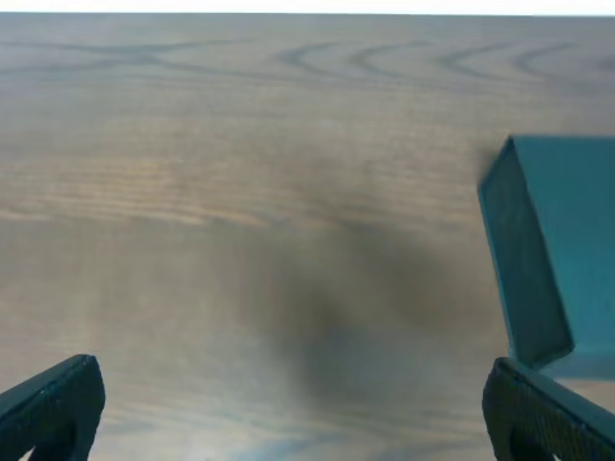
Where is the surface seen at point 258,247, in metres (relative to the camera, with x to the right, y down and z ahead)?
(-0.046, 0.016, 0.385)

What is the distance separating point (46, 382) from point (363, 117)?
1.450ft

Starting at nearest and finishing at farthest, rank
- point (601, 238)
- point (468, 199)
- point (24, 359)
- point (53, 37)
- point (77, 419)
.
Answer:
point (77, 419), point (601, 238), point (24, 359), point (468, 199), point (53, 37)

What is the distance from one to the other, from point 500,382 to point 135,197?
0.39 m

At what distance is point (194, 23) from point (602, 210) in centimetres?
52.8

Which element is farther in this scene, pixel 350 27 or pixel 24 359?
pixel 350 27

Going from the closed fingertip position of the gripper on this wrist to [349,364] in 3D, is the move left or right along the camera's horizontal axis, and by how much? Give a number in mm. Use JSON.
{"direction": "right", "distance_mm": 38}

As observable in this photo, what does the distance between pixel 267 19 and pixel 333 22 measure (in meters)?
0.09

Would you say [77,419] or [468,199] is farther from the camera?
[468,199]

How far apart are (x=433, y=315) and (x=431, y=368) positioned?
1.73 inches

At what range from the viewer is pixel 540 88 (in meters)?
0.50

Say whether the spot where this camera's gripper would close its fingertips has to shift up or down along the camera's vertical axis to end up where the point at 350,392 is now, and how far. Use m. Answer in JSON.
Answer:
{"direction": "down", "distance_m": 0.091}

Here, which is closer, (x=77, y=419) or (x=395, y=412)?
(x=77, y=419)

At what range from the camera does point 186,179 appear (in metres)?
0.42

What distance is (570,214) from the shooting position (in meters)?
0.31

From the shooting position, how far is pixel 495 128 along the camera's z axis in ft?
1.53

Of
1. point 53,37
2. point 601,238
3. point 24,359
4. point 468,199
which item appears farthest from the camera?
point 53,37

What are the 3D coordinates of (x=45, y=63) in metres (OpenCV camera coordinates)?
(-0.341, -0.218, 0.523)

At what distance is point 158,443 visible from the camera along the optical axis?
29.9cm

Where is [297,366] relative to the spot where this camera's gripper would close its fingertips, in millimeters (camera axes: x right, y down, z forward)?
(-3, 74, 235)

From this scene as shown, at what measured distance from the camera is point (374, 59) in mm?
526

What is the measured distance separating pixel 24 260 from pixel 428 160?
1.337ft

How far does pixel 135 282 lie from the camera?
0.36 m

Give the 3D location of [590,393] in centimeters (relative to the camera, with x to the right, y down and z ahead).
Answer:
(21.6, 12.5, 32.4)

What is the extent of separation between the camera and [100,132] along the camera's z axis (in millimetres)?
458

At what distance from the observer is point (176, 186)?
0.42 meters

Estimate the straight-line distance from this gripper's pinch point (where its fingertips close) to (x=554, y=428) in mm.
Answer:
52
